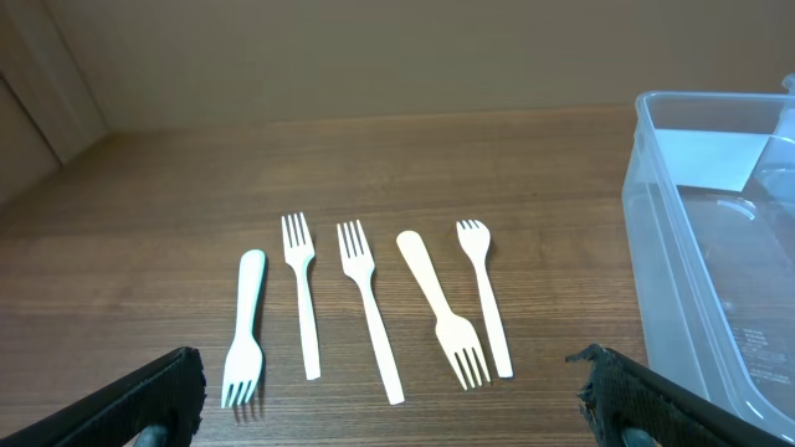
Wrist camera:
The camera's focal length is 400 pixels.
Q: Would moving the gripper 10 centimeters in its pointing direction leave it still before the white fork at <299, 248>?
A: Yes
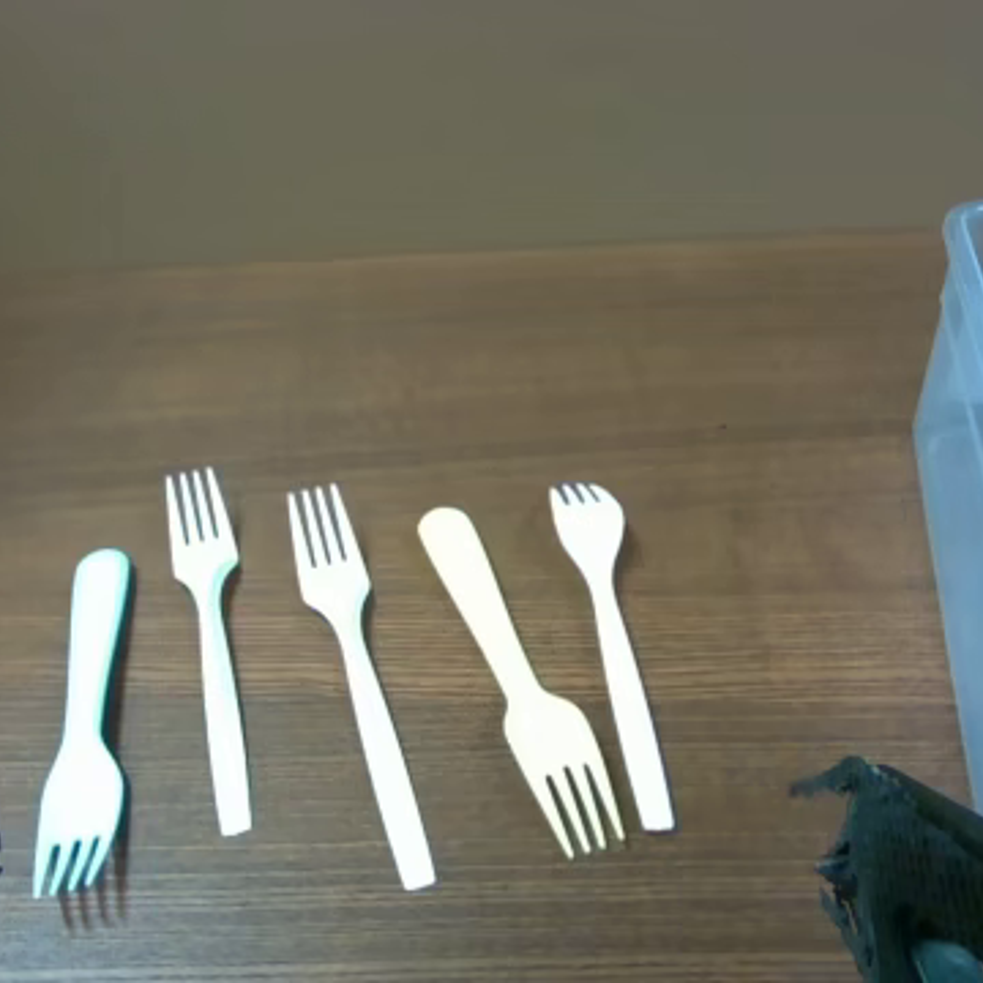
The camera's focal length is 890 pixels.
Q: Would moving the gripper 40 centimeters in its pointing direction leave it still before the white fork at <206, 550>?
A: No
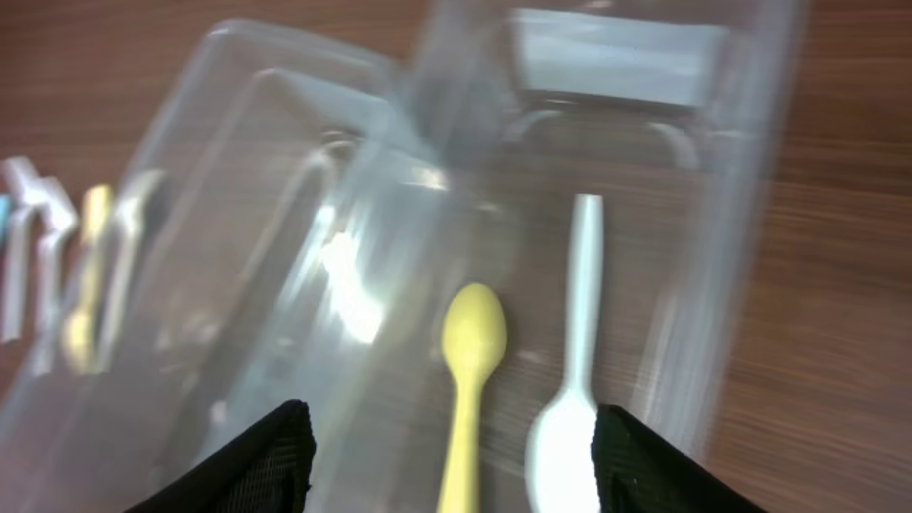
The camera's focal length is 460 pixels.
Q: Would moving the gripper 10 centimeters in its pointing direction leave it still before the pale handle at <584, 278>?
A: Yes
